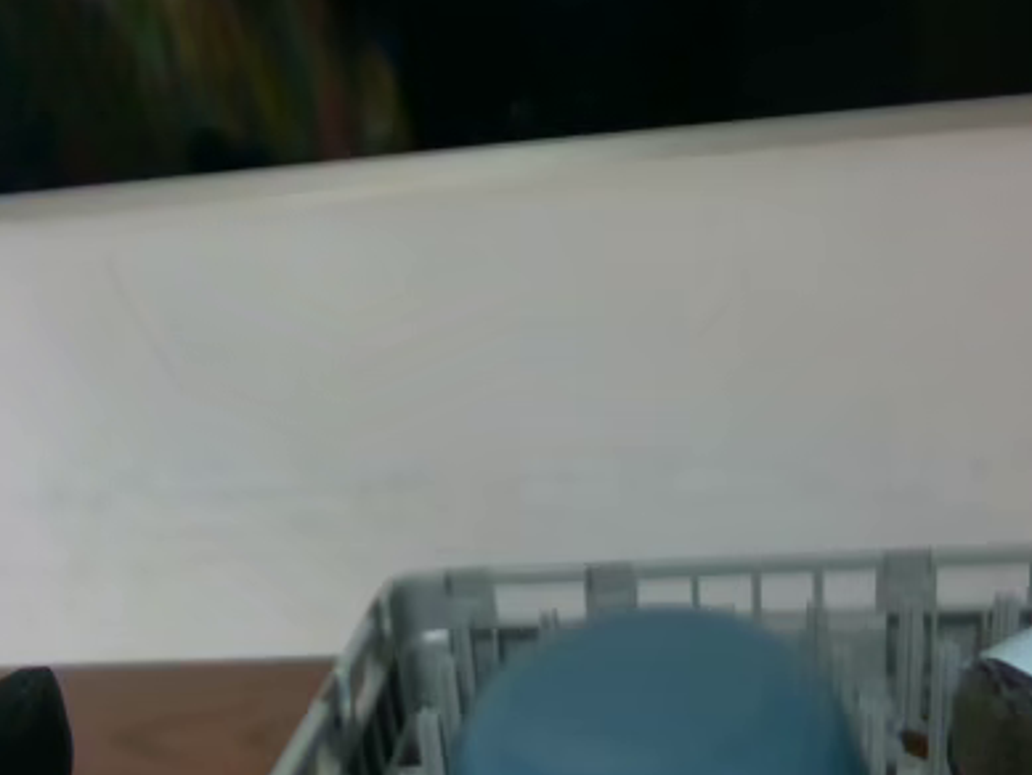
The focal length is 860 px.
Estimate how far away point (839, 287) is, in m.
0.591
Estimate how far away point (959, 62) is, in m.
0.583
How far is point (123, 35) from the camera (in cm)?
61.8
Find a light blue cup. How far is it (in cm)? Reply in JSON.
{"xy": [659, 744], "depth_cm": 36.3}
